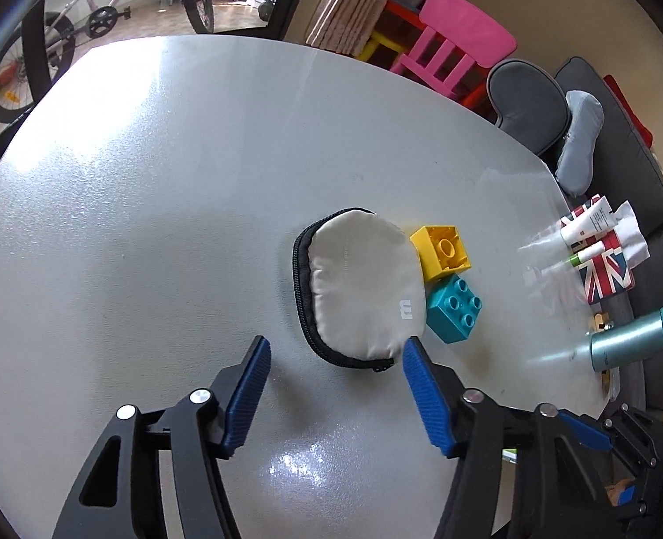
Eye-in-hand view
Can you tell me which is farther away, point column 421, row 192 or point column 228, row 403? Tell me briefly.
It's point column 421, row 192.

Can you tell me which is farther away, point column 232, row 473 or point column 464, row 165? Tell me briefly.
It's point column 464, row 165.

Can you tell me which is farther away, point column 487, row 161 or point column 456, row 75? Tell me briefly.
It's point column 456, row 75.

